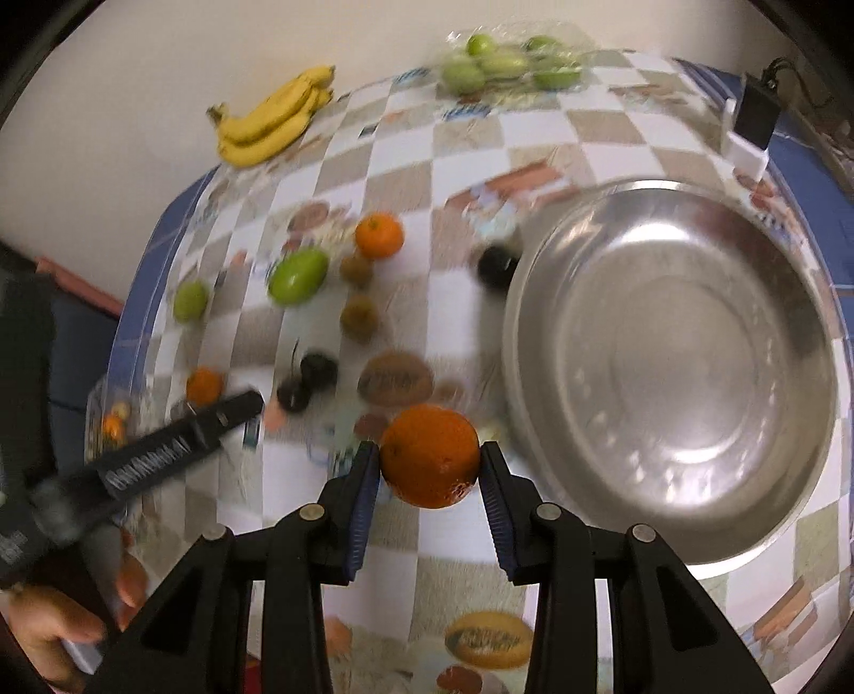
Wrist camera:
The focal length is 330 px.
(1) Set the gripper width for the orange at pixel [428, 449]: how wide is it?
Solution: ~35 mm
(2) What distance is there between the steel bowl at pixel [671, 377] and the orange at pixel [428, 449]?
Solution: ~151 mm
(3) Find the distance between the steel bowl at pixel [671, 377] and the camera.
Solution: ~151 mm
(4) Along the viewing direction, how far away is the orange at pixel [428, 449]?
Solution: ~106 mm
